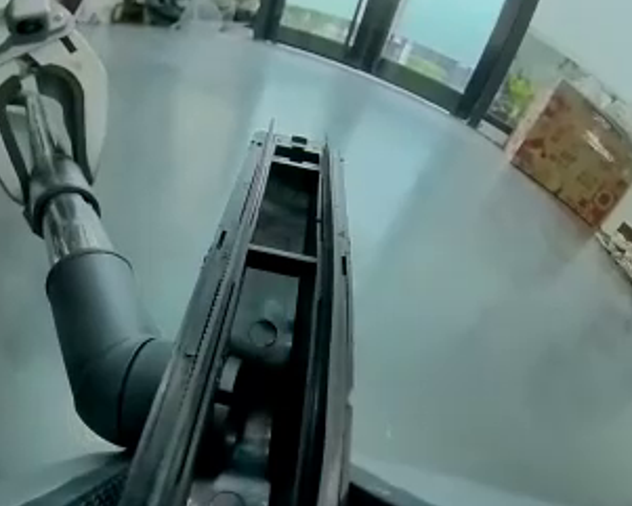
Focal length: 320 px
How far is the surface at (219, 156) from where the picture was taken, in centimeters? approximately 45.5 centimeters
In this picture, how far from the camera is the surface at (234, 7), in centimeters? approximately 213.2 centimeters
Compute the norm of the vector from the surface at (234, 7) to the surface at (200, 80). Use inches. approximately 77.2 inches
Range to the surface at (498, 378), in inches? approximately 12.3 inches
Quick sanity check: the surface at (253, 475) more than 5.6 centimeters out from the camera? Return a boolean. true
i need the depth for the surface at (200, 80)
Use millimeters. approximately 808 millimeters
